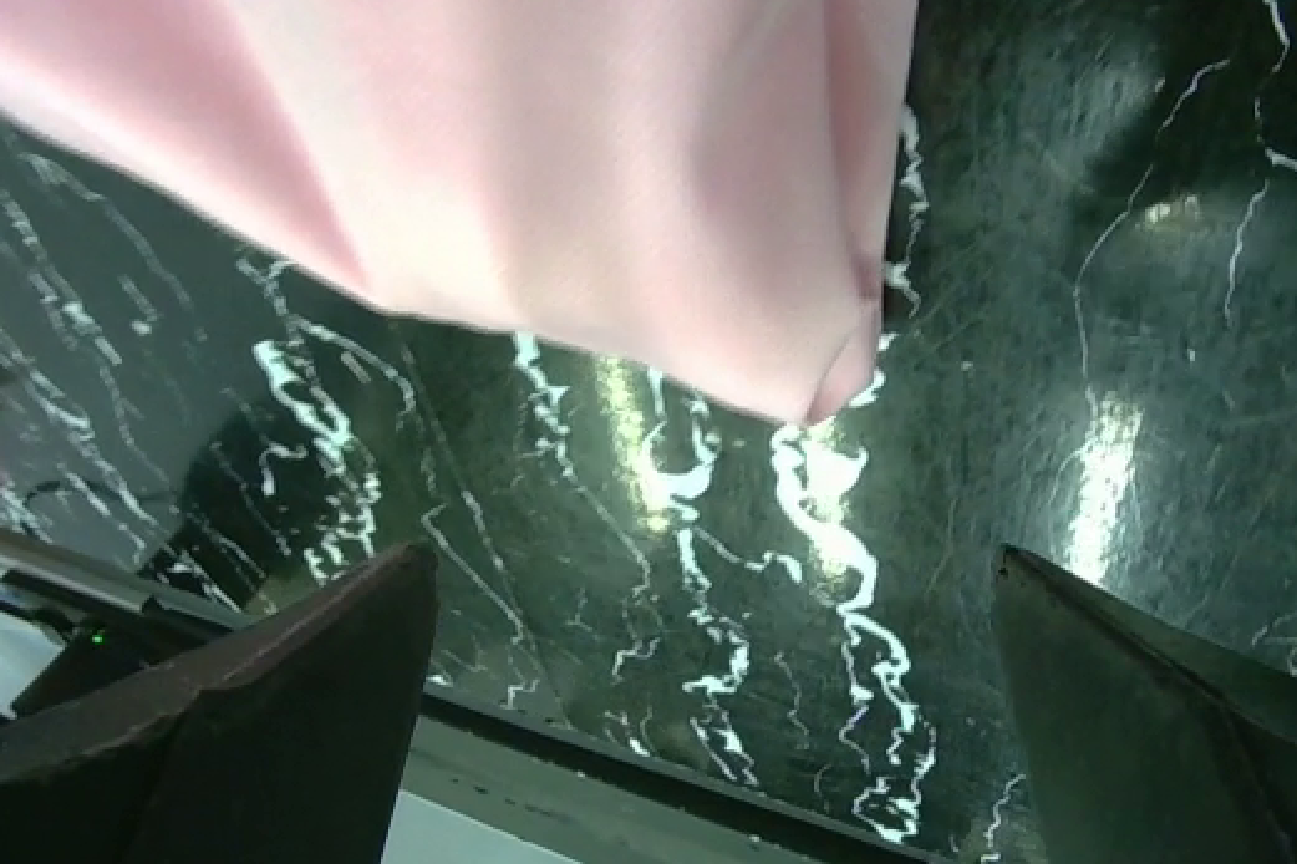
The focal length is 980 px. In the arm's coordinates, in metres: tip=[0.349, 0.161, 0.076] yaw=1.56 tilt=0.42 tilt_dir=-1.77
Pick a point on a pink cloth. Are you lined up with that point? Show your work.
Pink cloth: at (566, 88)
Where the gripper would land: (783, 427)
Error right in the picture ≈ -0.032 m
Error up in the picture ≈ 0.059 m
Picture right, in the arm's axes = (cos(yaw), sin(yaw)) = (cos(1.56), sin(1.56)) = (0.011, 1.000)
Picture up, in the arm's axes = (-sin(yaw), cos(yaw)) = (-1.000, 0.011)
Move = error right × picture right + error up × picture up = -0.032 × (0.011, 1.000) + 0.059 × (-1.000, 0.011) = (-0.059, -0.031) m
Goal = tip + move = (0.349, 0.161) + (-0.059, -0.031) = (0.290, 0.130) m
Distance to move = √((-0.059)² + (-0.031)²) = 0.067 m
Lined up (within 0.02 m)? 0.067 ≥ 0.02, so no
